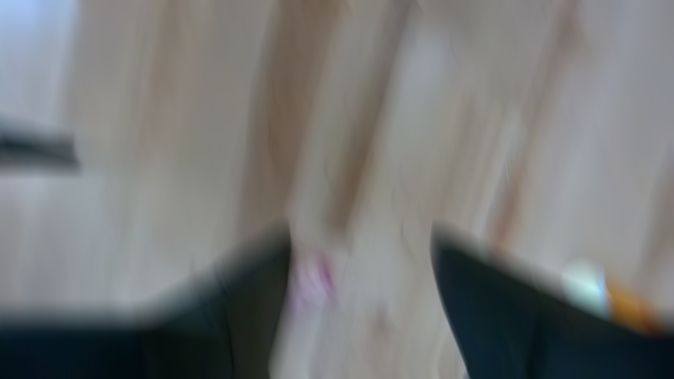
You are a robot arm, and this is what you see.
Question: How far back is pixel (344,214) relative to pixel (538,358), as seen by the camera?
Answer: 17.2cm

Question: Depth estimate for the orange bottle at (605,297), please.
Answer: 22.0cm

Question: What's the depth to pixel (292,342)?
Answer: 24.5cm

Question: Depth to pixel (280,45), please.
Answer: 22.5cm

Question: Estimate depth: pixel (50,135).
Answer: 24.1cm

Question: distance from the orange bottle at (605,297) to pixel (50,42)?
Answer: 41.2cm

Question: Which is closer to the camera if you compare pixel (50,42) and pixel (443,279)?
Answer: pixel (443,279)

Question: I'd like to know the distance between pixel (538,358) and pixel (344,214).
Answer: 17.6cm

